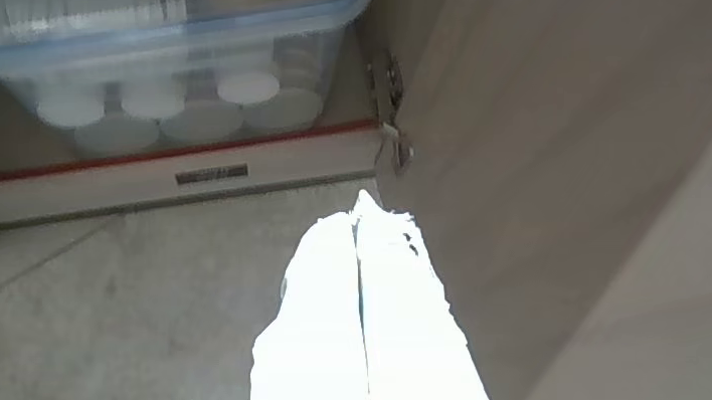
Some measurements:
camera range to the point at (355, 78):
667 mm
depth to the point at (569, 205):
326 mm
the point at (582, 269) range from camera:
327 mm
